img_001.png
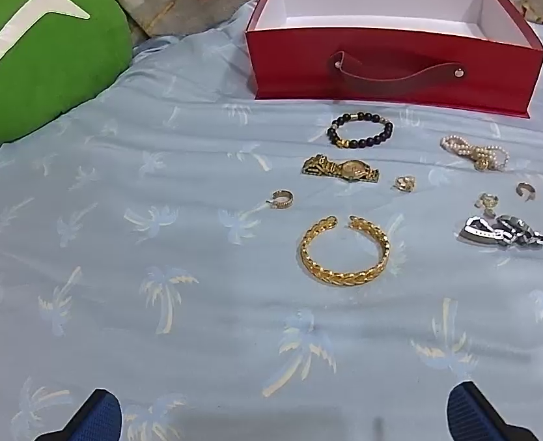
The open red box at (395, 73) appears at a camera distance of 401 millimetres.
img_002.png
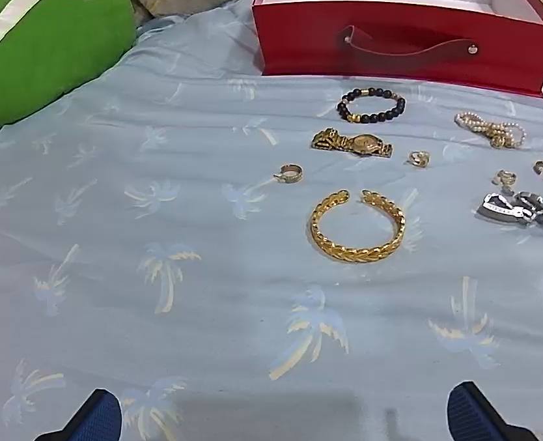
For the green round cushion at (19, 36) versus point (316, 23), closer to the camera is point (316, 23).
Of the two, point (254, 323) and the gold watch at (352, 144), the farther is the gold watch at (352, 144).
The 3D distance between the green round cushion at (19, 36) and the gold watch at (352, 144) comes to 491 millimetres.
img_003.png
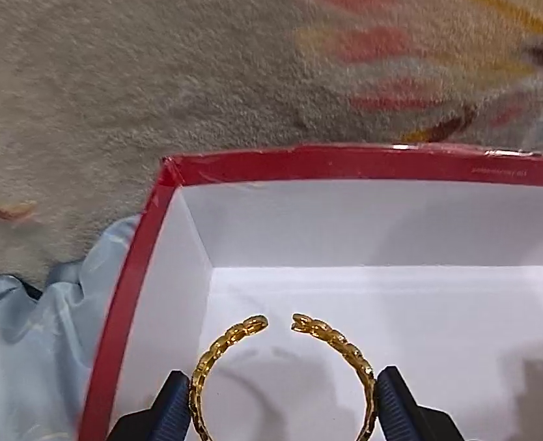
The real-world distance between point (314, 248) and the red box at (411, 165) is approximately 77 millimetres.
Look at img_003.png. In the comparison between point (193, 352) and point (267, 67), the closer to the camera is point (267, 67).
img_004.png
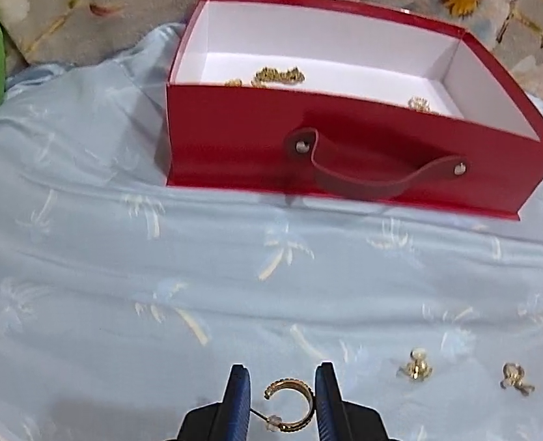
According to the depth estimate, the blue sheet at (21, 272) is 223 millimetres from the camera.
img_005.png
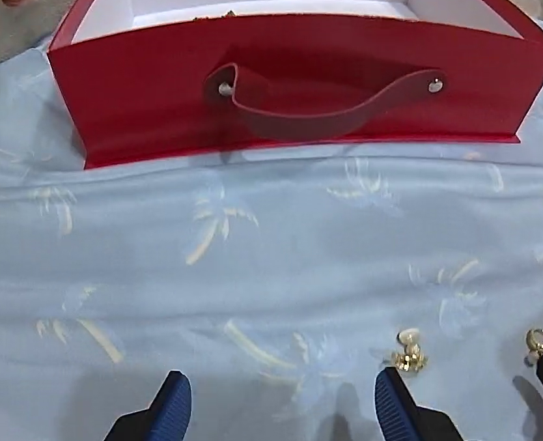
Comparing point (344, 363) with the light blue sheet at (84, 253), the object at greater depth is the light blue sheet at (84, 253).
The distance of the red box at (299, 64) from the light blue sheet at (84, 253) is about 155 millimetres.
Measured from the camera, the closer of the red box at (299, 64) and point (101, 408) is point (101, 408).
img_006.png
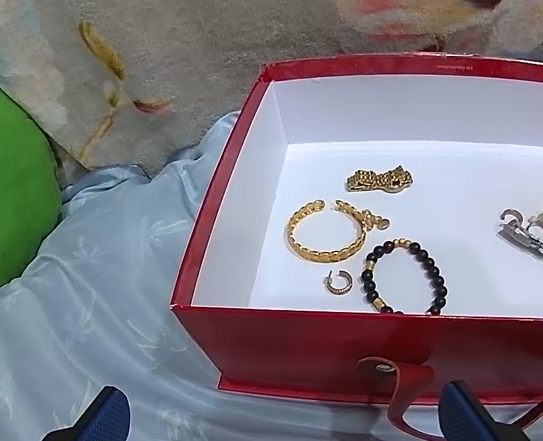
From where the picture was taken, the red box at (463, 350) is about 153 millimetres away.
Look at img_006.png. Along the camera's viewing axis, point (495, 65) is 284 millimetres out.
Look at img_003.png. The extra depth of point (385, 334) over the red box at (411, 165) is 30 millimetres.
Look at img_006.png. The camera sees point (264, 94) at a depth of 324 millimetres.
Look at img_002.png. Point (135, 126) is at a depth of 394 millimetres.
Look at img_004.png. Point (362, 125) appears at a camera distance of 274 millimetres.
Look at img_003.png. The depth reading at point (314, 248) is 229 millimetres.
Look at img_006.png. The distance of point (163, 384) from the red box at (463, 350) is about 184 millimetres.
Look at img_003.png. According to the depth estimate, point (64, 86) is 172 millimetres from the camera.
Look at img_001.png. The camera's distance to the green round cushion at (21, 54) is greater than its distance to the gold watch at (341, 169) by 133 millimetres.
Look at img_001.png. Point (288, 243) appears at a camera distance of 283 millimetres.
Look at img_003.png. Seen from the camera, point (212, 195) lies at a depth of 201 millimetres.
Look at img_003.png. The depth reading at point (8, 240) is 246 millimetres.
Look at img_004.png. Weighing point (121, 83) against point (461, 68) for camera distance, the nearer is point (121, 83).
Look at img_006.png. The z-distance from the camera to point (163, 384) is 239 millimetres.
